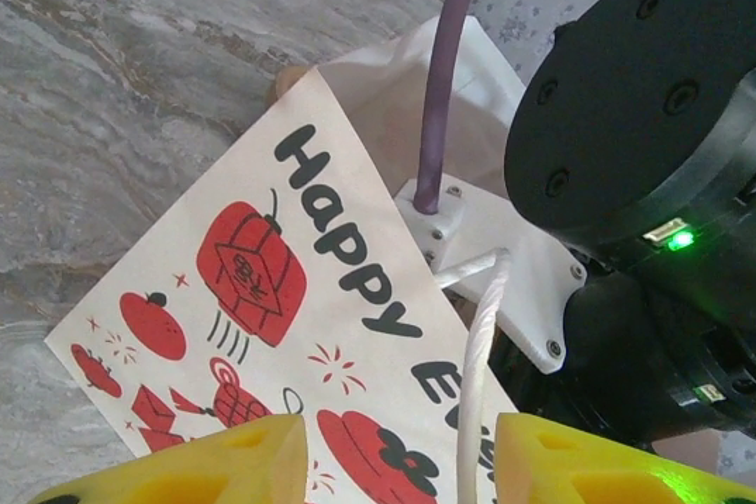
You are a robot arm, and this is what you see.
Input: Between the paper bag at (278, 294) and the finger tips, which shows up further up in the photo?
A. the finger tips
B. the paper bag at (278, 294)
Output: B
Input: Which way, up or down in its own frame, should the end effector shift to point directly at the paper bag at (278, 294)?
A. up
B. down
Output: B
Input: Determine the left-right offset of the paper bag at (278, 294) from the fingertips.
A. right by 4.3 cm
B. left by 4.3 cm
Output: B
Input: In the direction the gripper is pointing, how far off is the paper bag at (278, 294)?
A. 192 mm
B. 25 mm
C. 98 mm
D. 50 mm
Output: C
